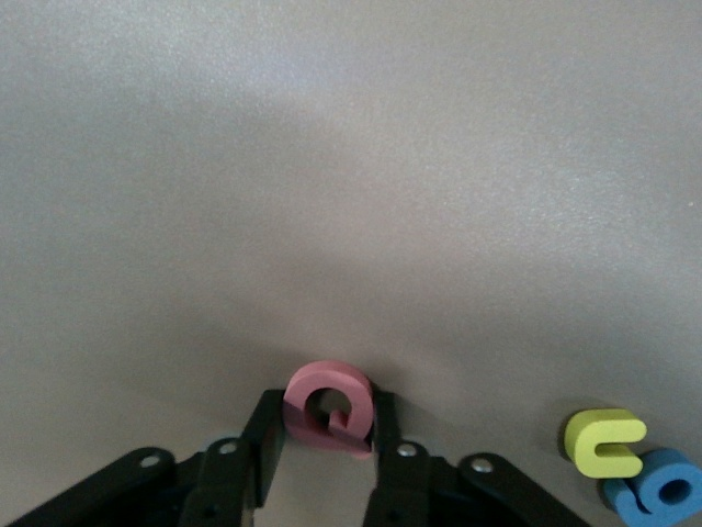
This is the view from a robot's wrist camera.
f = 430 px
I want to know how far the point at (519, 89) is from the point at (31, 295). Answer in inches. 7.0 inches
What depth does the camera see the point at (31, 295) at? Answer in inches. 5.8 inches
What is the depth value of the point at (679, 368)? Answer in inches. 5.8 inches
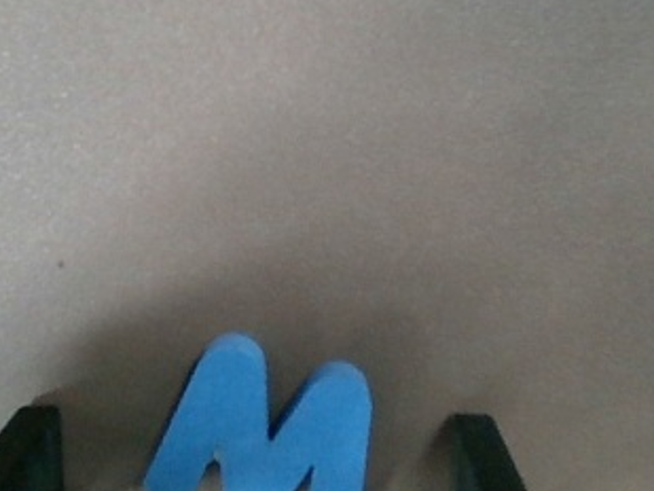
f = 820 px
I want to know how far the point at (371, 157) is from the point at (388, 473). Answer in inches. 2.2 inches
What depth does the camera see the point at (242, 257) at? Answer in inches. 5.7 inches
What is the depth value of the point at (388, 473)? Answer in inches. 6.0 inches
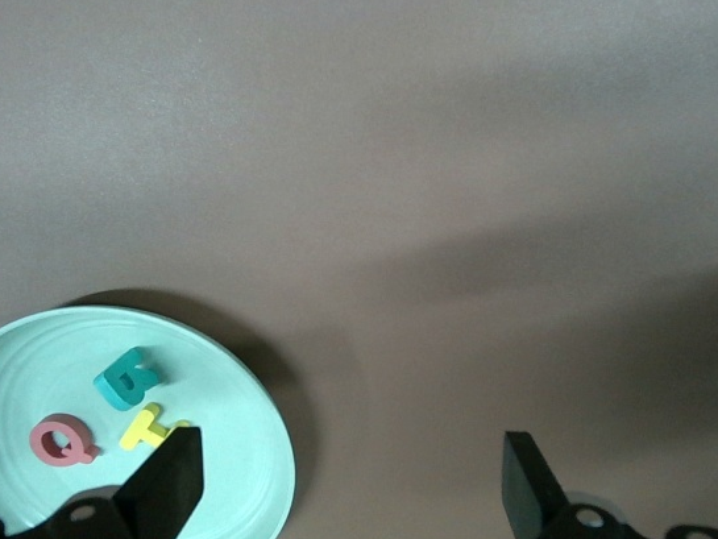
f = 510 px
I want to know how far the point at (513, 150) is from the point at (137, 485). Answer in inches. 8.8 inches
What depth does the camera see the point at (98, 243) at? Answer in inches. 11.2 inches
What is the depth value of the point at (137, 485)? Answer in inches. 4.7 inches
